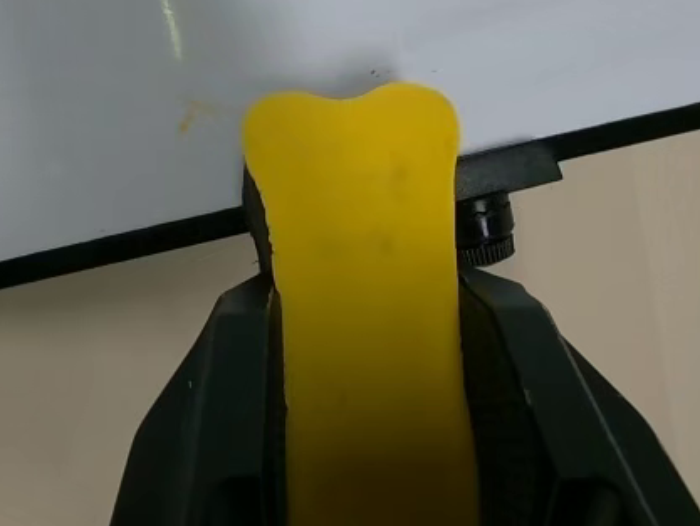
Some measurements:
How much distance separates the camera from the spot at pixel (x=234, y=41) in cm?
around 9.6 cm
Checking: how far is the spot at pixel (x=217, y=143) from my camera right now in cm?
around 9.9 cm
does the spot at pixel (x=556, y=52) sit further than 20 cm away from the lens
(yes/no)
no
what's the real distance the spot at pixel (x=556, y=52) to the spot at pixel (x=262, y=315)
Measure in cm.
around 6.3 cm
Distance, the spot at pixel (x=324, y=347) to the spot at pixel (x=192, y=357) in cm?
around 1.6 cm
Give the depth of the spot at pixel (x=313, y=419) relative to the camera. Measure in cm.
around 8.1 cm
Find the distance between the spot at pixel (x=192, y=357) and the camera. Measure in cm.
around 7.6 cm
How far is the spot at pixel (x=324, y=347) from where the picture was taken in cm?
around 8.1 cm
